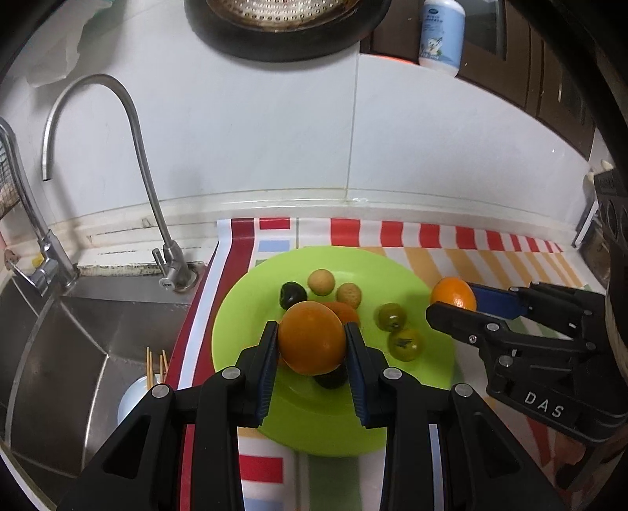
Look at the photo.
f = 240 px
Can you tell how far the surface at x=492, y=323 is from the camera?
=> The surface at x=492, y=323 sits about 97 millimetres away.
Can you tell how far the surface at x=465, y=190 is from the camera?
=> The surface at x=465, y=190 sits about 313 millimetres away.
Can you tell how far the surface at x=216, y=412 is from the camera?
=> The surface at x=216, y=412 sits about 57 millimetres away.
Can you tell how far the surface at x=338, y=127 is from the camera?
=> The surface at x=338, y=127 sits about 253 millimetres away.
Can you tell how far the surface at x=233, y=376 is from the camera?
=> The surface at x=233, y=376 sits about 74 millimetres away.
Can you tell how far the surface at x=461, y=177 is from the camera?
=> The surface at x=461, y=177 sits about 297 millimetres away.
